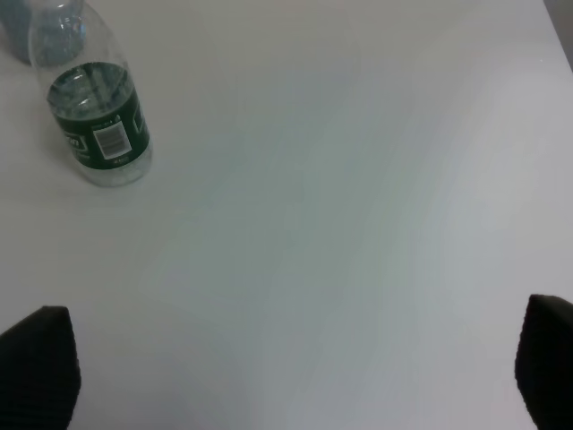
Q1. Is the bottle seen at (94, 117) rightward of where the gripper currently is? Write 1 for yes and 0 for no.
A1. 0

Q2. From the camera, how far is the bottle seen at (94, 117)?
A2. That's 34.4 cm.

